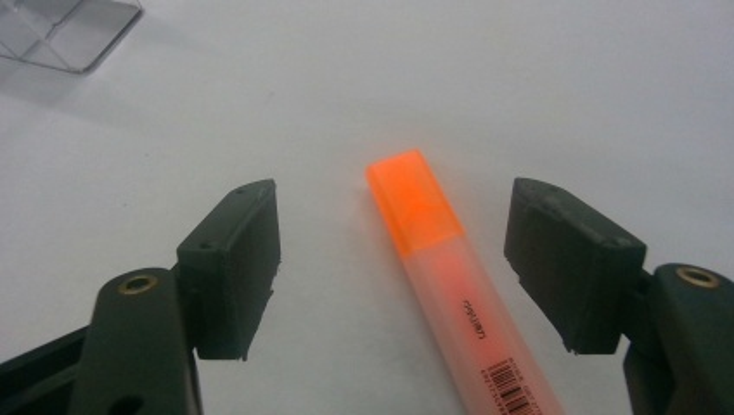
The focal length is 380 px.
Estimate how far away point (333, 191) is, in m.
0.16
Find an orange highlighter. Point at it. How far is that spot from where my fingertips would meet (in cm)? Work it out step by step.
Where the fingertips would meet: pixel (396, 229), depth ≈ 11.2 cm
Orange highlighter: pixel (442, 267), depth ≈ 12.6 cm
Ahead = object depth - fingertip depth = 12.6 - 11.2 = 1.4 cm
Right of the fingertips ≈ 1.6 cm
Down from the fingertips ≈ 1.3 cm
Distance = √(ahead² + right² + down²) = √(1.4² + 1.6² + 1.3²) = 2.5 cm
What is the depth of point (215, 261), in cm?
6.8
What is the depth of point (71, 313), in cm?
13.9
